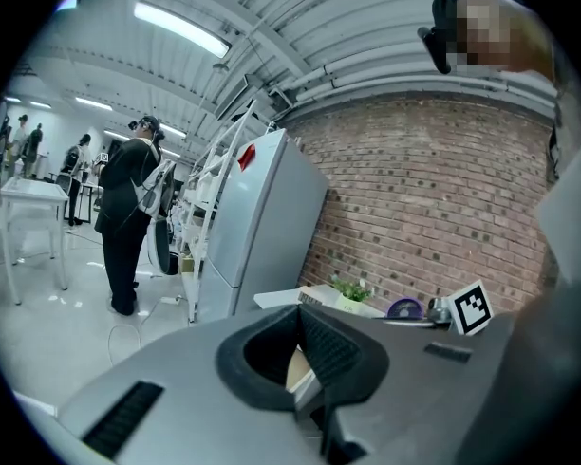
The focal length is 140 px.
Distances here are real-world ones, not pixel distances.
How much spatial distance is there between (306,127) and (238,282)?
173.6cm

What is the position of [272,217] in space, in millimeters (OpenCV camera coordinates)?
(-92, -77, 745)

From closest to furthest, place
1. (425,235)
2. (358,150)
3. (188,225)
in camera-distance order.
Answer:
(425,235), (358,150), (188,225)

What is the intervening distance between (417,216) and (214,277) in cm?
126.8

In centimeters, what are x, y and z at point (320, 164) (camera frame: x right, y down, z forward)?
(26.6, -61.7, 121.8)

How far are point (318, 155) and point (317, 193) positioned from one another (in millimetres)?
555

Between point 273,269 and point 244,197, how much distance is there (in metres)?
0.439

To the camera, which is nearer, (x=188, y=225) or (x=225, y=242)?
(x=225, y=242)

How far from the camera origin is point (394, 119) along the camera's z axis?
80.9 cm

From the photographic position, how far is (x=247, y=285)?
72.6cm

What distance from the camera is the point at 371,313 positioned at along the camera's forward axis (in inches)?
25.01

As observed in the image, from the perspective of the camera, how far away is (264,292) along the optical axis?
0.829 m

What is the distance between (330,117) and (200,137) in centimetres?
404.0

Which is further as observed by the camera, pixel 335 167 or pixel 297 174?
pixel 335 167

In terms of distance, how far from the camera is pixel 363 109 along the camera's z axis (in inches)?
39.84

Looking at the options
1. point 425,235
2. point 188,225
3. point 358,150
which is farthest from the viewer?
point 188,225

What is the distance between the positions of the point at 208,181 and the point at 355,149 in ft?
4.890

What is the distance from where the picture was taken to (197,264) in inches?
39.16

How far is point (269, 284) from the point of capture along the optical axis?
844mm

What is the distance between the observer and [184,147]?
12.032ft

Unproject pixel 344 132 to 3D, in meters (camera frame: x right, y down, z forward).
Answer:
(0.477, -0.915, 1.108)

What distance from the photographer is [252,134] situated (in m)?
1.264

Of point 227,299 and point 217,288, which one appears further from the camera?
point 217,288
